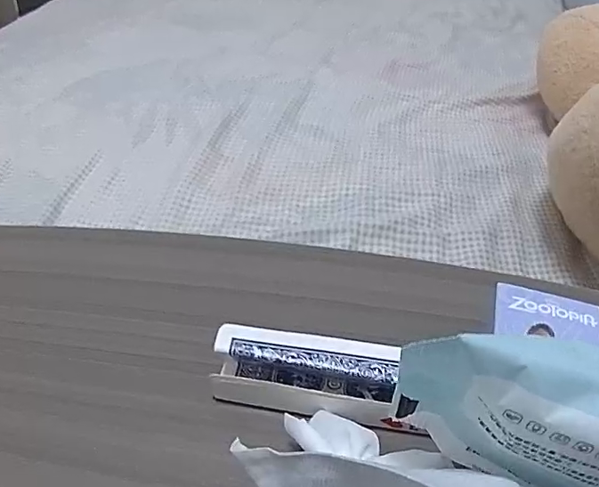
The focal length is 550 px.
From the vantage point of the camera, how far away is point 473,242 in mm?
418

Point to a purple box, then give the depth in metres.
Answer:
(547, 317), 0.178 metres

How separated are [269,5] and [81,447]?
0.949 metres

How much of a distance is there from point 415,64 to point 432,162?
28.7cm

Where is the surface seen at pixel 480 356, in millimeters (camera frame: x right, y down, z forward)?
(31, 19, 89)

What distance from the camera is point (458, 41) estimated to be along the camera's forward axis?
858mm

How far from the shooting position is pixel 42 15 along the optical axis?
1035mm

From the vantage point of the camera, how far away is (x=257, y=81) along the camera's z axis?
0.663 m

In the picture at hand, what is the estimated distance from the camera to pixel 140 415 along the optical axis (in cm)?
18.5

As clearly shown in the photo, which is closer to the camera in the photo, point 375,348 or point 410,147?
point 375,348

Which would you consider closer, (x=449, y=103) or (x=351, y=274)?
(x=351, y=274)

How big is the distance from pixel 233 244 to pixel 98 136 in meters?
0.375

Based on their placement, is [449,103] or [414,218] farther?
[449,103]

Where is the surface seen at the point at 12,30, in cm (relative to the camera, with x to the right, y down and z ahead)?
(-60.5, -47.8, 97.6)

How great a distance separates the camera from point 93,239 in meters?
0.265

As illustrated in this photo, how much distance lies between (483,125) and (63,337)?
517 millimetres

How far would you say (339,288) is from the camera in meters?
0.234

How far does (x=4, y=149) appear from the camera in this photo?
0.561 metres
